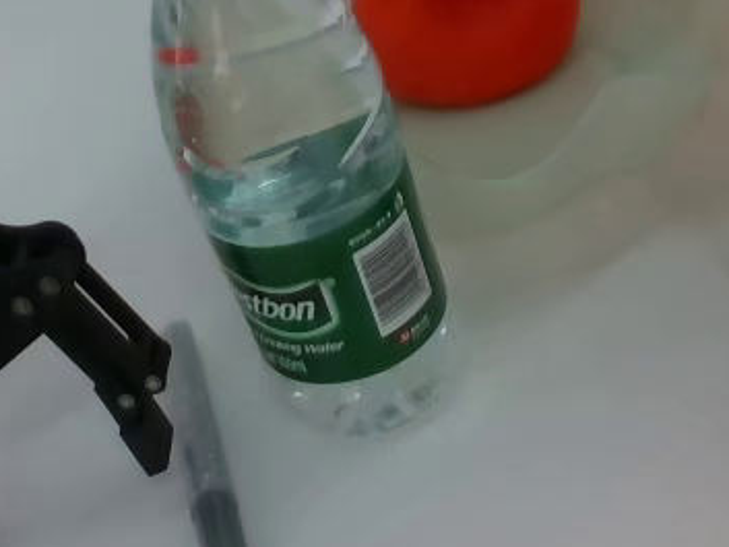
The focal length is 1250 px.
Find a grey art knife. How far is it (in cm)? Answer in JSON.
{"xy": [205, 473], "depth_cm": 35.8}
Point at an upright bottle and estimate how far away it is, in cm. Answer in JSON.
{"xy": [302, 211], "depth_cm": 30.5}
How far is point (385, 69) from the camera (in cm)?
45.5
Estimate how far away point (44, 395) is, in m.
0.421
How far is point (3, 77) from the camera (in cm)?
60.2
